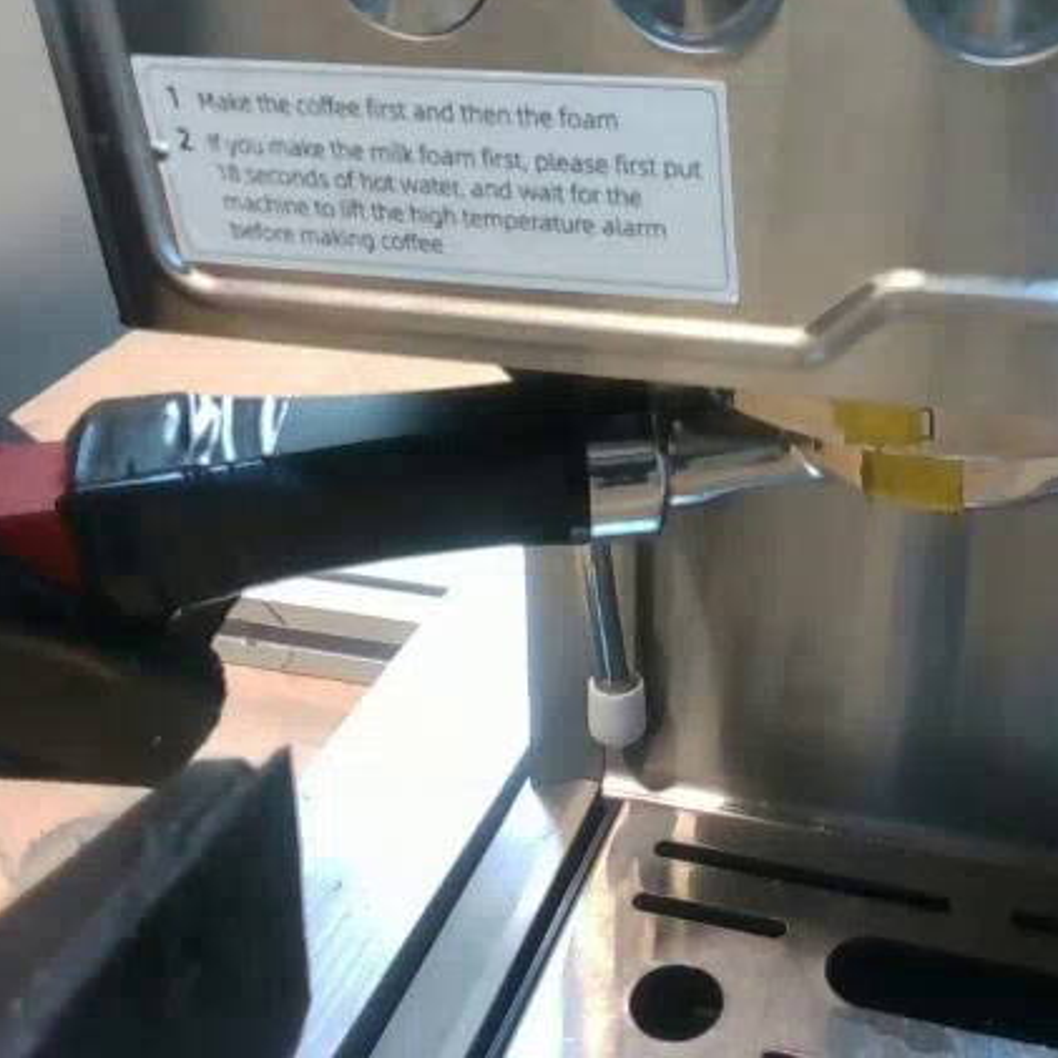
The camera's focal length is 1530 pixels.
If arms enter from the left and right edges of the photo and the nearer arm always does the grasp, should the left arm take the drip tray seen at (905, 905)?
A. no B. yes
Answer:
A.
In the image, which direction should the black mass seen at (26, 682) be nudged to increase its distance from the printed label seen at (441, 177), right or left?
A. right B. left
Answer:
B.
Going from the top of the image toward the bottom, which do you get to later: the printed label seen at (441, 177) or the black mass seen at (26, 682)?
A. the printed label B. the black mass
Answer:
B.
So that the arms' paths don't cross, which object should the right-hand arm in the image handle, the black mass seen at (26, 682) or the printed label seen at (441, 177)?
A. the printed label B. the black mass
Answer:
A.
